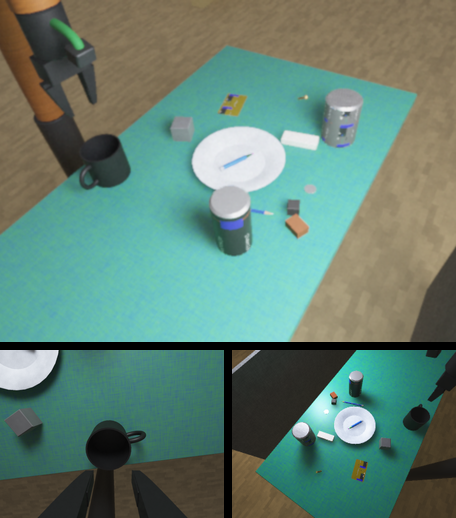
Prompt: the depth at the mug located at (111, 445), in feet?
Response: 1.1

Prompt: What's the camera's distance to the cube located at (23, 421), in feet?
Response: 0.9

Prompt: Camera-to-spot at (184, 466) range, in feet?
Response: 4.1

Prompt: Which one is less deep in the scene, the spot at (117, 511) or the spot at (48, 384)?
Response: spot at (48, 384)

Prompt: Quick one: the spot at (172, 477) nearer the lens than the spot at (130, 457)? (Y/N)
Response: N

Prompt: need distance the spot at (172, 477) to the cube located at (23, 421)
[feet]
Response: 4.4

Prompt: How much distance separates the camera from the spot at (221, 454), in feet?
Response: 4.0

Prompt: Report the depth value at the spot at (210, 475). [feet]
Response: 4.2

